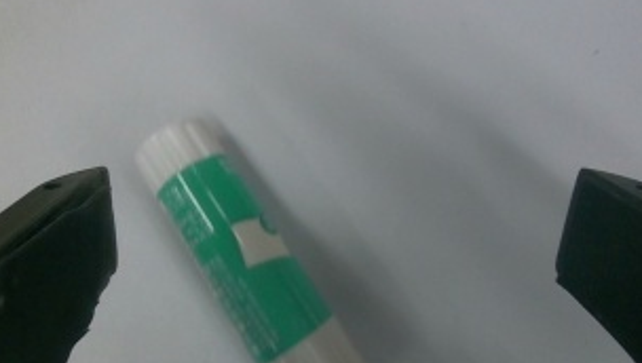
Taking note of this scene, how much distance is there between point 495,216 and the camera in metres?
0.15

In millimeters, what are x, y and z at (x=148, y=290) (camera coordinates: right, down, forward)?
(-55, 35, 144)

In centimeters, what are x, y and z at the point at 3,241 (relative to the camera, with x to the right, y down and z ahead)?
(-4.0, 0.8, 5.6)

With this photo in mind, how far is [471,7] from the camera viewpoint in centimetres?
17.0

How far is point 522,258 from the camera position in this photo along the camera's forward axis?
0.498 feet

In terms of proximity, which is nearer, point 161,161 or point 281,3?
point 161,161

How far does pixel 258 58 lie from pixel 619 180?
0.385 ft

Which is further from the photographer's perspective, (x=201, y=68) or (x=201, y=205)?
(x=201, y=68)

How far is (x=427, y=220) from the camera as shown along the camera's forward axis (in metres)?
0.15

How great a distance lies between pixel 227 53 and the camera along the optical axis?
16.3 centimetres

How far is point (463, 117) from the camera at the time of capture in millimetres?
161

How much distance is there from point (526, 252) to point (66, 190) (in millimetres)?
136

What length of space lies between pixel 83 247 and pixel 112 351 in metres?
0.09

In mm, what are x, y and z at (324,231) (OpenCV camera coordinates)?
(1, 16, 151)

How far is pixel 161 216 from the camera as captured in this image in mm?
149

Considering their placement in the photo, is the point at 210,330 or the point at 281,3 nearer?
the point at 210,330

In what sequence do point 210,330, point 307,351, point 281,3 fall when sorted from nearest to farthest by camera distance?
point 307,351, point 210,330, point 281,3

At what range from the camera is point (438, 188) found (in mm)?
155

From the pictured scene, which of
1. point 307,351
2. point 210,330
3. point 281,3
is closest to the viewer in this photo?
point 307,351

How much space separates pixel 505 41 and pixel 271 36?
0.278 ft

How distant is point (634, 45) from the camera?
169 millimetres

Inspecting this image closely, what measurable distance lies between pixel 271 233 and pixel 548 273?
8.9 cm

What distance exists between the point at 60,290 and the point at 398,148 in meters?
0.12
